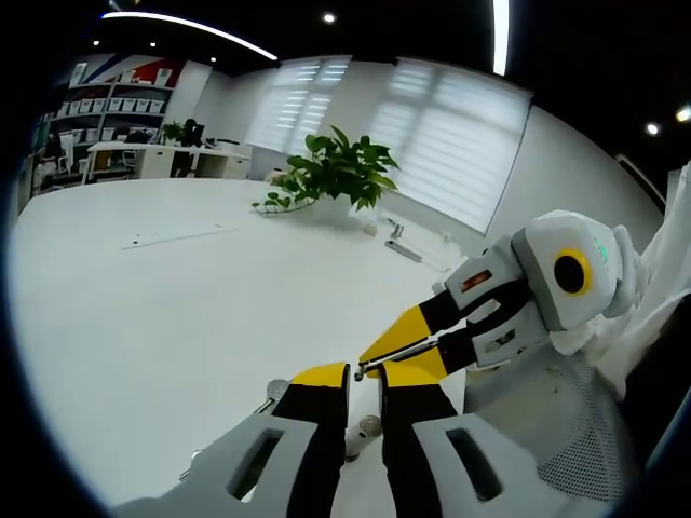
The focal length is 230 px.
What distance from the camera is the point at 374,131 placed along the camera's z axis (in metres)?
2.288

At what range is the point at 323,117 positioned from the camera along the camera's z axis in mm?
2519

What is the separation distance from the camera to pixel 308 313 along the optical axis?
1.092 feet

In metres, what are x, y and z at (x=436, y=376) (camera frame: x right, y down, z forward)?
(0.046, 0.068, 0.120)

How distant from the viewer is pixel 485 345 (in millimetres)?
122

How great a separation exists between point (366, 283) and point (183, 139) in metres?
3.364

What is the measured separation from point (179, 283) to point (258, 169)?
1.420 m

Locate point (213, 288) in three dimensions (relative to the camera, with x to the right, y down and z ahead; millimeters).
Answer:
(-216, 37, 285)

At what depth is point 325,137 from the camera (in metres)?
0.717

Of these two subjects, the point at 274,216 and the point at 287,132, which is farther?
the point at 287,132

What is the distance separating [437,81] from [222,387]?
9.633ft

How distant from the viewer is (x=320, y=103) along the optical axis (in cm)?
250.8

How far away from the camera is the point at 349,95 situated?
232.2cm

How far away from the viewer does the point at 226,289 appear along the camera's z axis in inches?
11.72

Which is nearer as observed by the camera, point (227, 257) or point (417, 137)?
point (227, 257)

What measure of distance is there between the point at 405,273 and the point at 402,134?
2109 mm

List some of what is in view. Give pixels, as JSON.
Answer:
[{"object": "thin cotter pin", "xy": [395, 356]}]

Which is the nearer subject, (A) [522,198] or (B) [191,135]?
(A) [522,198]
